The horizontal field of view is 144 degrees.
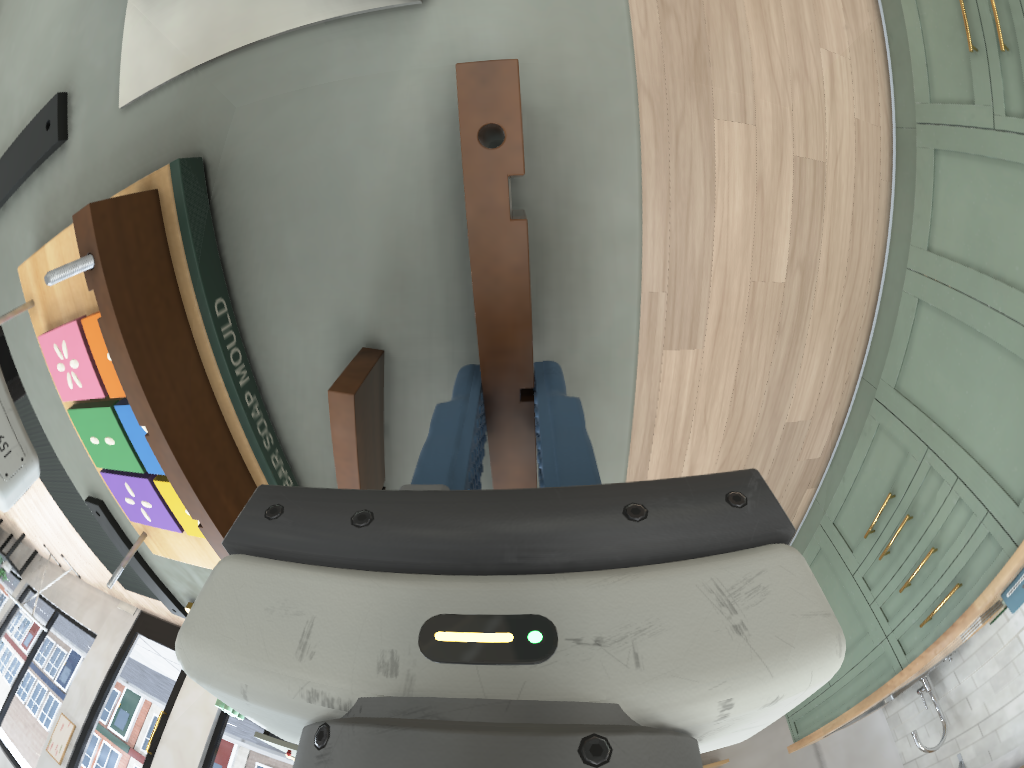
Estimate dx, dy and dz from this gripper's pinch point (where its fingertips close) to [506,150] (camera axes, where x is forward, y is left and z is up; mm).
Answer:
(-60, 1, 67)

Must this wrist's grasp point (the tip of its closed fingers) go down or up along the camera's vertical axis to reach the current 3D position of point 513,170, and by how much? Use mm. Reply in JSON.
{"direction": "up", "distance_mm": 62}

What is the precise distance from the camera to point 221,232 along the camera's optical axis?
0.535 ft

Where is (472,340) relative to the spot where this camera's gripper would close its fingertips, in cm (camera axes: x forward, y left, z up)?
(2.8, 1.8, 2.1)

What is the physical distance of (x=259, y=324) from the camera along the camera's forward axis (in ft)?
0.61

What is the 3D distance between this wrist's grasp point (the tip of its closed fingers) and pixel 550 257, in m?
0.06

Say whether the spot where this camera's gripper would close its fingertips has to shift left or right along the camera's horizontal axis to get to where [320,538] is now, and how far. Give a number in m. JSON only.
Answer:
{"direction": "left", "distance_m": 0.035}

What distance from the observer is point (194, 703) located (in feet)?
5.67

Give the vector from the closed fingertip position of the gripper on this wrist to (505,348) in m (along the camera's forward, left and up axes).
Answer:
(-0.031, 0.002, 0.012)

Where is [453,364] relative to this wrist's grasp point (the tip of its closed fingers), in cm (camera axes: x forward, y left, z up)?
(3.4, 2.8, 1.0)

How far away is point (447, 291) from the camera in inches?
7.12

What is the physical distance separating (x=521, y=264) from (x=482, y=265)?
12 millimetres

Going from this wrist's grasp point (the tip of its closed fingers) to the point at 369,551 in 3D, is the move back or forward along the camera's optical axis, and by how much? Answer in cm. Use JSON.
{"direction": "back", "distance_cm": 10.0}

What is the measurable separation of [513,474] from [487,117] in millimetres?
126

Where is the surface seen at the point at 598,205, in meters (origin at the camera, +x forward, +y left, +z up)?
(0.162, -0.037, 0.077)

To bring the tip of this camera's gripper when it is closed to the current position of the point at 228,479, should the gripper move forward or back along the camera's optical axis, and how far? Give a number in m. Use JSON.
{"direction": "forward", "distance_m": 0.024}

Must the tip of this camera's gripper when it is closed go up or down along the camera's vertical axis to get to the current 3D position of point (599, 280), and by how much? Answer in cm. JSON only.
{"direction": "up", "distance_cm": 4.7}

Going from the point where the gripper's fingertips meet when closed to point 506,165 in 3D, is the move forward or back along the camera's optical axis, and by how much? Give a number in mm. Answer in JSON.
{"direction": "back", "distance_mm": 58}

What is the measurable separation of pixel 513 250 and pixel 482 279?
13 mm

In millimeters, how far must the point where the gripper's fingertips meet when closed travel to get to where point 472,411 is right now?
39
